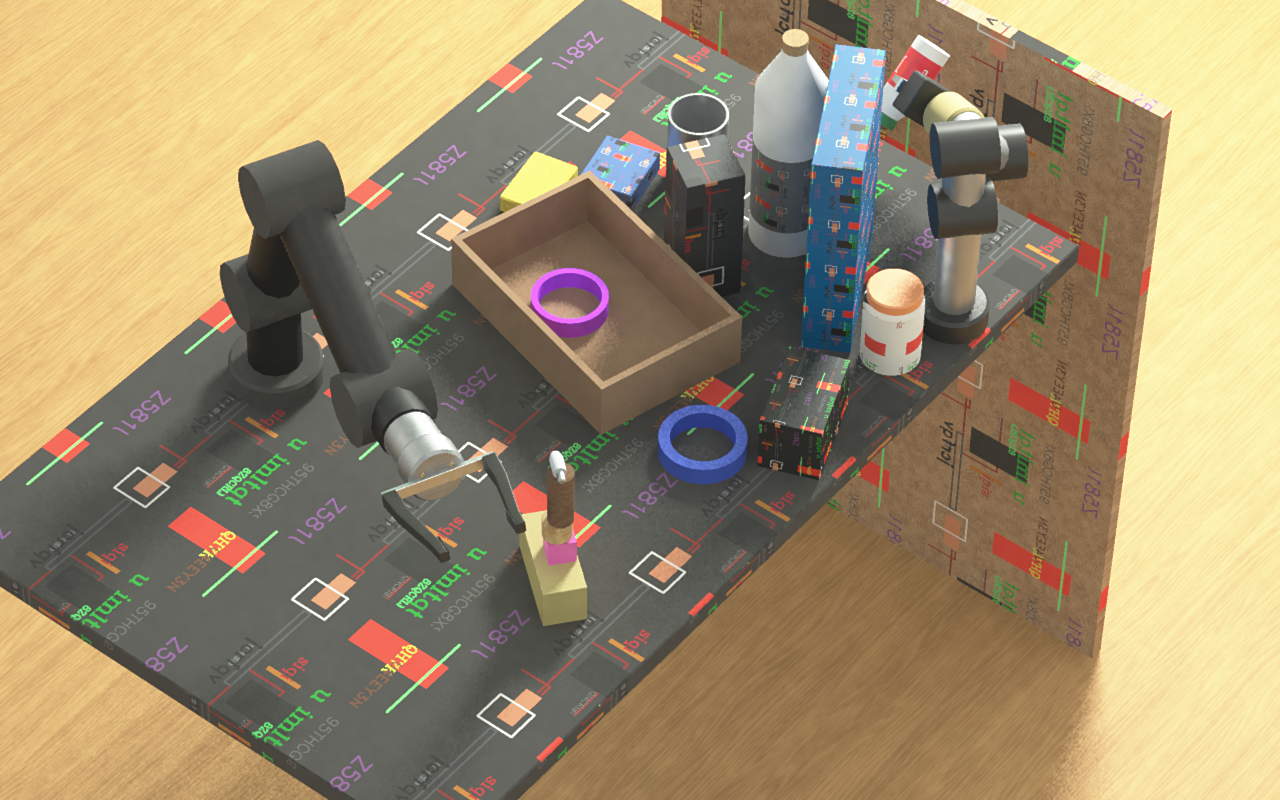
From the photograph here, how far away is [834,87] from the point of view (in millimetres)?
5379

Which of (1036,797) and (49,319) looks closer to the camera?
(1036,797)

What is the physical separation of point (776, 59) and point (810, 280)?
259mm

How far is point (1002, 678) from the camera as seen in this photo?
6.32m

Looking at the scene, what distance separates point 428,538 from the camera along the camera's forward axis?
16.255 ft

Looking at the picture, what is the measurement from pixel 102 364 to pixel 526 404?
1413 millimetres

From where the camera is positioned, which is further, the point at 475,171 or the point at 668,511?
the point at 475,171

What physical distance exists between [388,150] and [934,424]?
3.744 ft

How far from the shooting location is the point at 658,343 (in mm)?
5499

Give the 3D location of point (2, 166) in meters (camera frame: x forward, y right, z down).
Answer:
(6.972, -0.944, -0.346)

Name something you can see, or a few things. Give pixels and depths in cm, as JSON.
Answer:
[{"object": "box", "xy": [803, 413], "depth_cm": 532.1}]

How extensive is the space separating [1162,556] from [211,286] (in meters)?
1.43

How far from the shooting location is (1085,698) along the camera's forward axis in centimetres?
629.5

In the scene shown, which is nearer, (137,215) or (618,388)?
(618,388)

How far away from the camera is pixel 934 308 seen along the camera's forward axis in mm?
5501

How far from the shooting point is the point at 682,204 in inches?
214.29

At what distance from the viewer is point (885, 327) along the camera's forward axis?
17.749 feet

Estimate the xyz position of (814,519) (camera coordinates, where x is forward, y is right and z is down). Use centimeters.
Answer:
(651.1, 24.1, 16.5)
